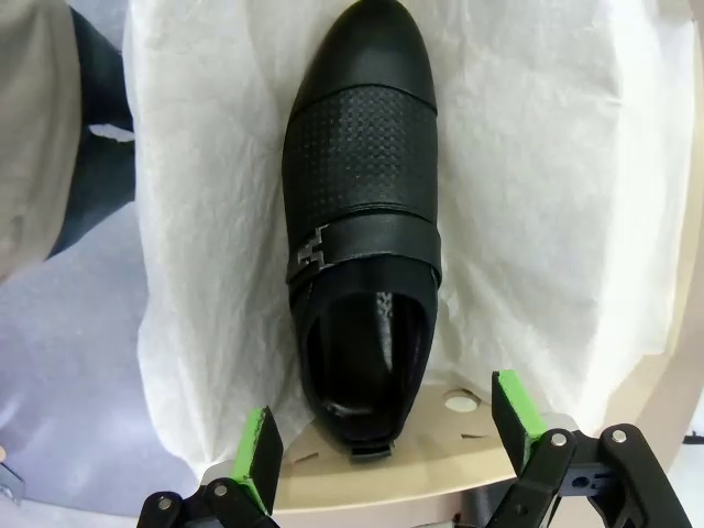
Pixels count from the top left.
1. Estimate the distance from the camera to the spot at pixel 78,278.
about 43.4 in
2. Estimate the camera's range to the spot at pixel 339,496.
about 8.0 in
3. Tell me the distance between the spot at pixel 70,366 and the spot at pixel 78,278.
about 14.5 in
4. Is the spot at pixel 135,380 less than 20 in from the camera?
no
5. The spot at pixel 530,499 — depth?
about 2.8 in
